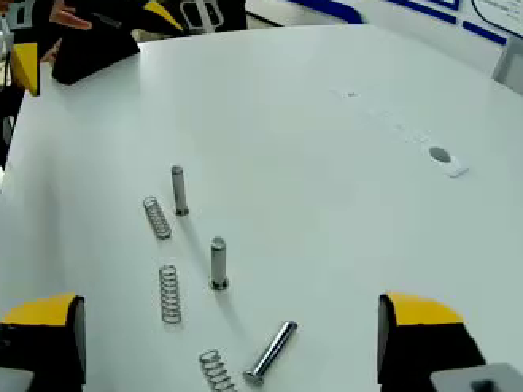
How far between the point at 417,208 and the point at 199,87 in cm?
42.3

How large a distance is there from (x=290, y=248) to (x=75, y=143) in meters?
0.333

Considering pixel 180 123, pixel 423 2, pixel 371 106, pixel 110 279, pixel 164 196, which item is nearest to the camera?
pixel 110 279

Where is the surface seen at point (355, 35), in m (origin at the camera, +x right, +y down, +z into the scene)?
(0.313, -0.504, 0.963)

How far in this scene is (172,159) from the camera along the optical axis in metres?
0.416

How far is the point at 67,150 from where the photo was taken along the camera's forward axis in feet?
1.352

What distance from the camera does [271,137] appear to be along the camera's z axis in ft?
1.544

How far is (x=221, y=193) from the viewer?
1.239 ft

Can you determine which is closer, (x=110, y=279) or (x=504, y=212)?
(x=110, y=279)

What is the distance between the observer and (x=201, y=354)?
237 millimetres

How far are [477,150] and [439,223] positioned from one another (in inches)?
9.15

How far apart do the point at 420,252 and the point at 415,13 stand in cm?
241.0

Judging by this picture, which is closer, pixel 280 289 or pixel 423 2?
pixel 280 289

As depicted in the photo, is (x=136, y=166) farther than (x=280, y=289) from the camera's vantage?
Yes

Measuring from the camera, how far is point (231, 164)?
41.8 cm

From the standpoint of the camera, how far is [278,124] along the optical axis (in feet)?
1.636

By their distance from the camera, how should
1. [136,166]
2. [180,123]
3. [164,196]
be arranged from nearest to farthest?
[164,196], [136,166], [180,123]

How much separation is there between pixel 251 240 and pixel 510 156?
0.494 metres

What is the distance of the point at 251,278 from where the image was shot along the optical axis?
11.63 inches

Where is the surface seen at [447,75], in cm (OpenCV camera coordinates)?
(50.9, -30.1, 76.1)

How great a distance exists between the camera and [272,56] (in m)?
0.733

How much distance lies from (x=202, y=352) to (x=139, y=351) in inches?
1.94

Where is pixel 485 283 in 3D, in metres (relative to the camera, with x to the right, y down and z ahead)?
(0.238, 0.102, 0.292)
